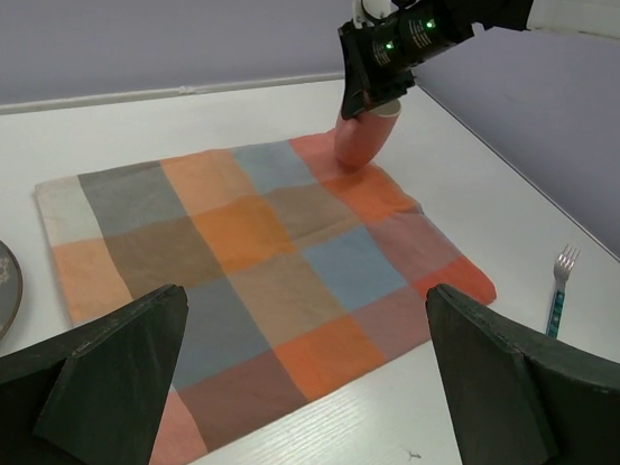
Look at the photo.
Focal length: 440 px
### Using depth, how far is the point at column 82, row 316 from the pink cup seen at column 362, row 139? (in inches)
Close to 15.9 inches.

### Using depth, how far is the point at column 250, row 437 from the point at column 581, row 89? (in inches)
Close to 30.0 inches.

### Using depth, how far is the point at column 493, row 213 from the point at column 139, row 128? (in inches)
Close to 22.1 inches.

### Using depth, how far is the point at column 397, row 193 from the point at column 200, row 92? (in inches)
Close to 14.6 inches.

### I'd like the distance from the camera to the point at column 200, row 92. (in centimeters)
Its depth is about 74.5 centimeters.

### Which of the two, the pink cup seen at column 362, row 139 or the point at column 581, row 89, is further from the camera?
It's the point at column 581, row 89.

